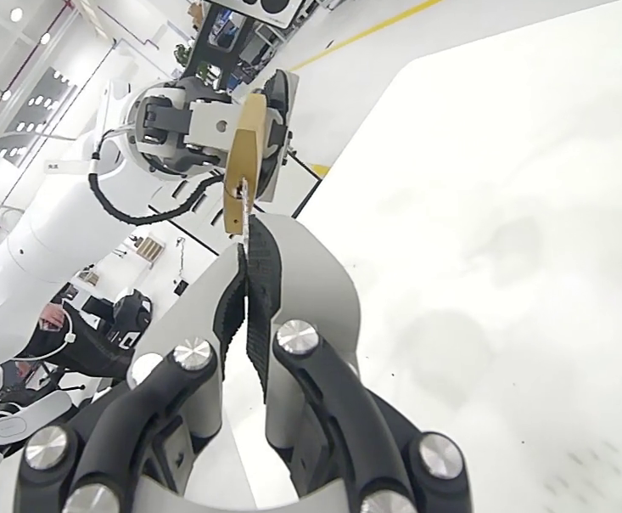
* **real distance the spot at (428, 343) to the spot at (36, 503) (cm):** 33.8
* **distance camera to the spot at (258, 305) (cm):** 10.9
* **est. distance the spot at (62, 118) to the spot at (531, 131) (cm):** 670.6
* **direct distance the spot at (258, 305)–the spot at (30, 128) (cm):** 700.7
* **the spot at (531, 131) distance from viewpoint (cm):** 41.3
